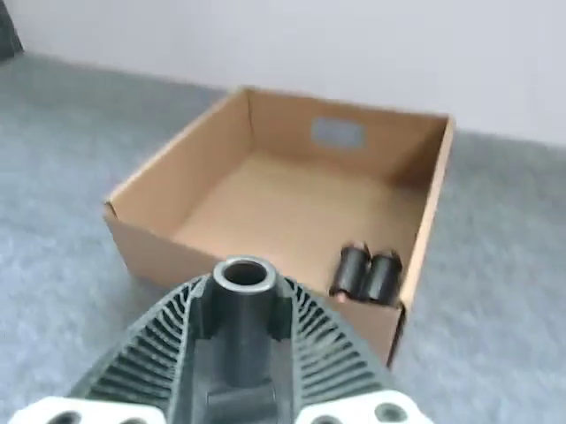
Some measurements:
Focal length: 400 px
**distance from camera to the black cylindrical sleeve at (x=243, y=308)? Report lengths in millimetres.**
Approximately 109 mm

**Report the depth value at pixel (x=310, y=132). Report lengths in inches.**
Approximately 14.3 in

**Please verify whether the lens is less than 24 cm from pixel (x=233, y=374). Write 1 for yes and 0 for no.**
1

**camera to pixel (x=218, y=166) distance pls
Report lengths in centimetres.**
Approximately 35.4 cm

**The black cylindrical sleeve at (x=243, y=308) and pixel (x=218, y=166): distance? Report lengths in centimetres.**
Approximately 25.6 cm

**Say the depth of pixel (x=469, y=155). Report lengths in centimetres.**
Approximately 38.6 cm

